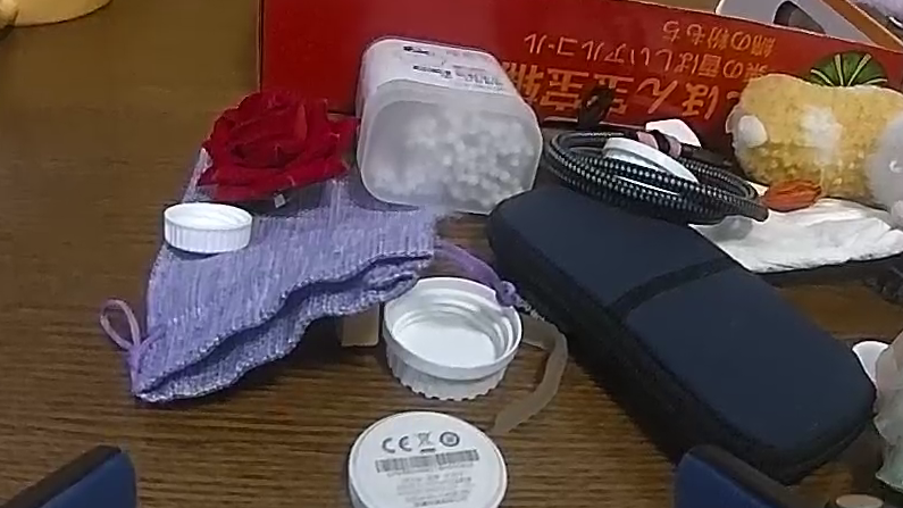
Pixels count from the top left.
Input: In a mirrored copy of the camera image, which side of the red fabric rose at (x=270, y=146) would the white jar lid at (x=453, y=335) appear on: right or left?
Output: Left
Input: If the red fabric rose at (x=270, y=146) had to be moved to sit on the centre marker, should it go right or left?
Output: Right
